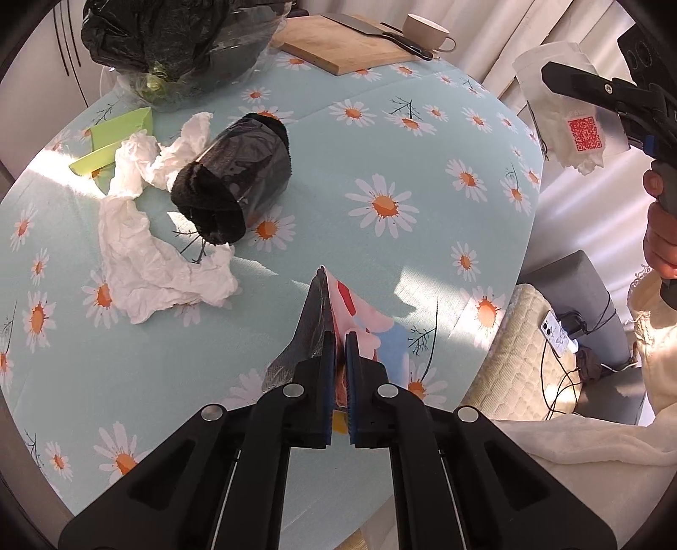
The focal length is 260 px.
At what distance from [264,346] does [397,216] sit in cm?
15.1

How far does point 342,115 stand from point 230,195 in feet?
0.64

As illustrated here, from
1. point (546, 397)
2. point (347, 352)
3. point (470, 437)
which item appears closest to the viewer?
point (470, 437)

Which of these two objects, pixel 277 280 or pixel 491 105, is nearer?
pixel 277 280

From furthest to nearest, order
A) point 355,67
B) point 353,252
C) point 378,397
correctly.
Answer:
point 355,67
point 353,252
point 378,397

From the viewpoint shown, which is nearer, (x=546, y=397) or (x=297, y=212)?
(x=297, y=212)

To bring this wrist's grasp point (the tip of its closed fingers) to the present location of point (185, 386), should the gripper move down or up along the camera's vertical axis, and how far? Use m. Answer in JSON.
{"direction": "down", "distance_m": 0.038}

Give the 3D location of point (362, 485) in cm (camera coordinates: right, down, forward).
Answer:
(1.8, 15.1, 14.1)

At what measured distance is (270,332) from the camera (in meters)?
0.17

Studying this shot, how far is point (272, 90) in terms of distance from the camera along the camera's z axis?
0.25m

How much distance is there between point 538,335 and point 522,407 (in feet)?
0.76

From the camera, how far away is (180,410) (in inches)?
5.21

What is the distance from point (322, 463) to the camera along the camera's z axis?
0.467 feet

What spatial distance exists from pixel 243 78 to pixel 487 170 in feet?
1.10

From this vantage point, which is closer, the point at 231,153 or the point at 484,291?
the point at 231,153

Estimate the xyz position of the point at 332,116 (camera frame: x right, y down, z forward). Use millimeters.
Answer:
(-6, -174, 248)

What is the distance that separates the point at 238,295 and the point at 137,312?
7.7 centimetres

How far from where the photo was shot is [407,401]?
73mm

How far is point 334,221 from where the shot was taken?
8.01 inches

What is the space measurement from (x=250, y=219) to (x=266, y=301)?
5.6 cm

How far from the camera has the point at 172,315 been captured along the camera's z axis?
5.97 inches

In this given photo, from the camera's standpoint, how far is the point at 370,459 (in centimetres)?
15.0

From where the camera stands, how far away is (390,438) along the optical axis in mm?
65

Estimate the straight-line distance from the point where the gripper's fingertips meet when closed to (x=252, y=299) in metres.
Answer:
0.07

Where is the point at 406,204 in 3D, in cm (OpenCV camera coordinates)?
(6.3, -6.5, 22.7)

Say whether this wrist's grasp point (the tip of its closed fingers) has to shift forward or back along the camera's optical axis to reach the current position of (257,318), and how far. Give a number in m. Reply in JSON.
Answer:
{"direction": "forward", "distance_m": 0.035}

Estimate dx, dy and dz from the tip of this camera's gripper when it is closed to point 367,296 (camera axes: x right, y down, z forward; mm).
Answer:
(22, -19, 58)
